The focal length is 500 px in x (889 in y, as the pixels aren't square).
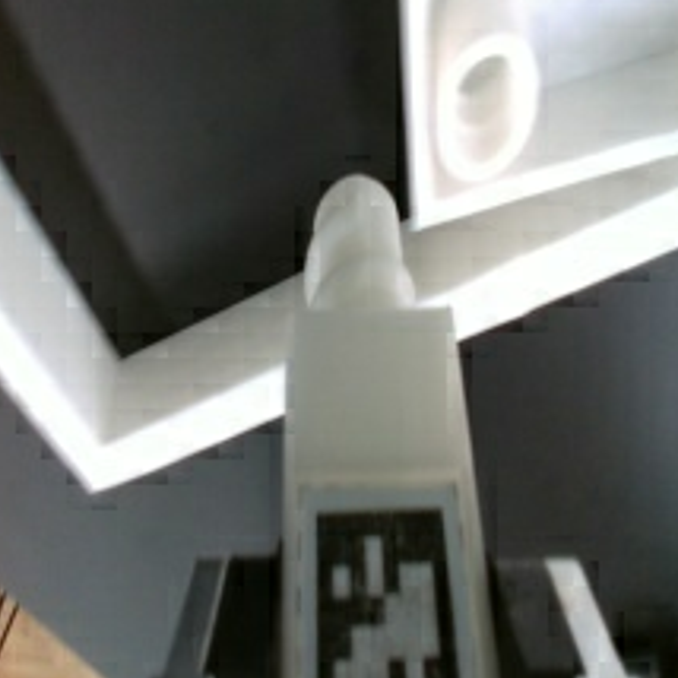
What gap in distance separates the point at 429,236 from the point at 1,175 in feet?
0.604

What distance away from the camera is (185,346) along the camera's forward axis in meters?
0.254

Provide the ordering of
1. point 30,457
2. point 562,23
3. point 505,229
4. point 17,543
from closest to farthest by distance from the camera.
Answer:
point 562,23 < point 505,229 < point 30,457 < point 17,543

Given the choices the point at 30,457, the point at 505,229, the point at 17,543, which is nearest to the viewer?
the point at 505,229

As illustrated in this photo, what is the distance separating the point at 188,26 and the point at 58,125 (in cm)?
6.2

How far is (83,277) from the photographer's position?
0.793 ft

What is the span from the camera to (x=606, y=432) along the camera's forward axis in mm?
310

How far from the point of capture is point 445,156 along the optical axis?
0.180 meters

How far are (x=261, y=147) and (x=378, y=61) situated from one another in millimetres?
53

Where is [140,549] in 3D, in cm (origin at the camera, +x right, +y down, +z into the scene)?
(-14.0, 8.4, 36.1)

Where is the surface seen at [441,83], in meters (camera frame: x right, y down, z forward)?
(0.035, -0.049, 0.169)

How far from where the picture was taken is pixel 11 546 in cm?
35.3

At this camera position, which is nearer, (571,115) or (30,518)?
(571,115)

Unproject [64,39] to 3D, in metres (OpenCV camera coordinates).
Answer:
(-0.102, -0.063, 0.188)

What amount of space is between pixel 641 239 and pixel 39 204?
0.832 feet

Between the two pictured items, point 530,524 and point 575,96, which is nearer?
point 575,96

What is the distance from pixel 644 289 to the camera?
0.254 meters

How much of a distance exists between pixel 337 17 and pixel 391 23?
0.067 feet

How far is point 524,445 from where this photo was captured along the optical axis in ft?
1.026

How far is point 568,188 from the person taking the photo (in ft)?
0.679

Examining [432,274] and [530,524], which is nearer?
[432,274]

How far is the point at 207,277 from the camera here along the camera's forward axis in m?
0.243

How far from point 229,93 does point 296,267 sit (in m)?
0.059
